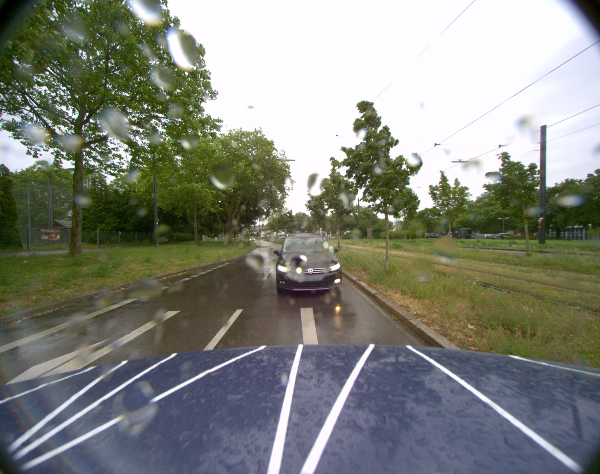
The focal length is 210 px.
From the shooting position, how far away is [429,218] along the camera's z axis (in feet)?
165

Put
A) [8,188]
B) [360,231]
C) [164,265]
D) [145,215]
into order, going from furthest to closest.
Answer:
1. [360,231]
2. [145,215]
3. [8,188]
4. [164,265]

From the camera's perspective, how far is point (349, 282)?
6966mm

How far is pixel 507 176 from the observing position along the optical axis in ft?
39.5

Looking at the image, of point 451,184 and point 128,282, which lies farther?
point 451,184

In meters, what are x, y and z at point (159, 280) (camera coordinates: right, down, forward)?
(-5.68, 1.65, 8.43)

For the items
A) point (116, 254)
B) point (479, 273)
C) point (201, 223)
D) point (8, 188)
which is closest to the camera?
point (479, 273)

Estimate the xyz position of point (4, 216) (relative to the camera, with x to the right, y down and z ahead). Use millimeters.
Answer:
(-18678, -1439, 13273)

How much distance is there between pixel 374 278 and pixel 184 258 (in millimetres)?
12202

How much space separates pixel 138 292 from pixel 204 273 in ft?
14.0

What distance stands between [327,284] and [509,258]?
474 inches

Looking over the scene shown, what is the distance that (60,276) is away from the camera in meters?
7.18

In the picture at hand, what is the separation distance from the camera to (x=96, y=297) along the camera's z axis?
6.03 m

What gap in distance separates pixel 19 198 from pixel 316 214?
80.1ft

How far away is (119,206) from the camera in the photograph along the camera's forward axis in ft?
70.7

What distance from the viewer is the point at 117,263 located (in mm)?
9173

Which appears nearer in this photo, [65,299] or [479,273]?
[65,299]

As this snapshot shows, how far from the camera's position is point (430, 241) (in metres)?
28.4

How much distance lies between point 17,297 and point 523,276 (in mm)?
15111

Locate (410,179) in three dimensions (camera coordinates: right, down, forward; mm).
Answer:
(3569, -1950, 6848)

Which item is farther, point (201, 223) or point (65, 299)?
point (201, 223)

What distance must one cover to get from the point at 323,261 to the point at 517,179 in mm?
13726

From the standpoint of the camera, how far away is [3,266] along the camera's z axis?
7.67 m
